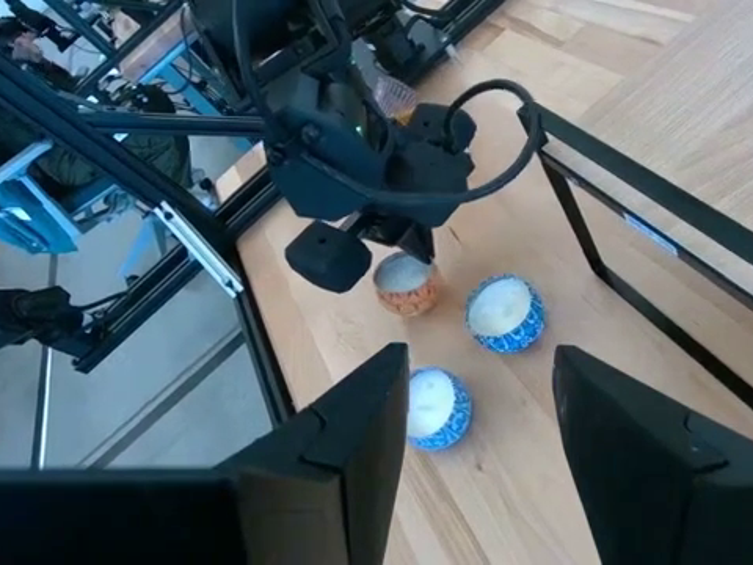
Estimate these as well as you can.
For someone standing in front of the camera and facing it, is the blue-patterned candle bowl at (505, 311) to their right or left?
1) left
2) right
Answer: 1) left
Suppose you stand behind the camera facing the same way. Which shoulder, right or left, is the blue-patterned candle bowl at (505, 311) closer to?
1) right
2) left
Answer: 1) right
